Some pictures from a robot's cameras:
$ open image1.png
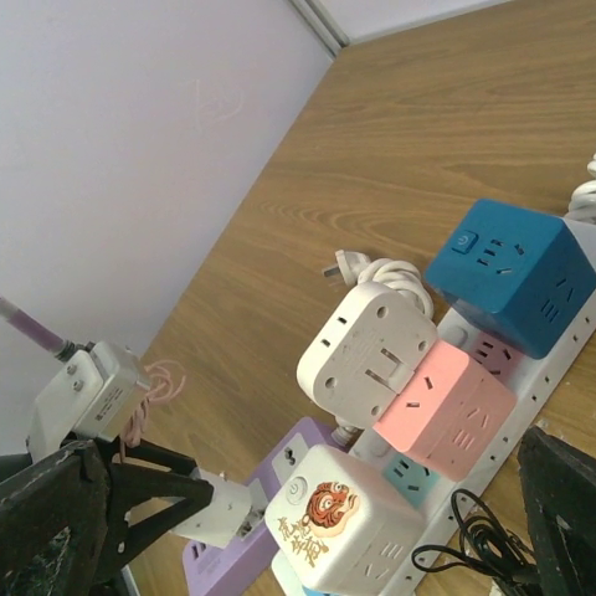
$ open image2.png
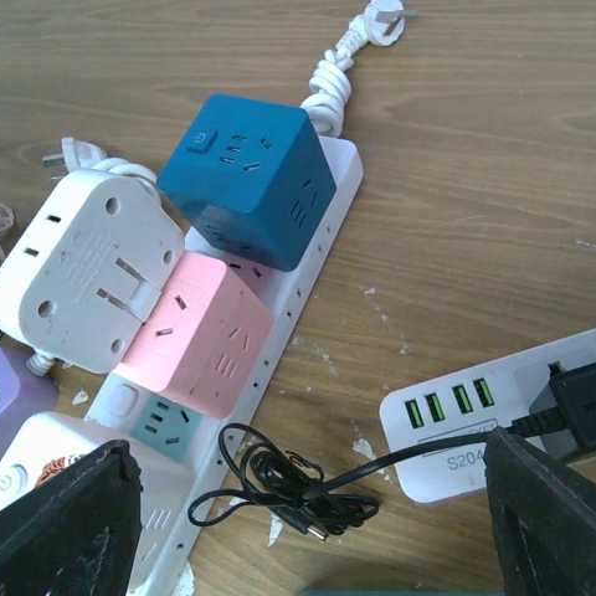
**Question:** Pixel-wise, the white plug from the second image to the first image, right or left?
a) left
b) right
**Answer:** b

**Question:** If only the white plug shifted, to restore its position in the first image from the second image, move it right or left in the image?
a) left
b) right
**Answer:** b

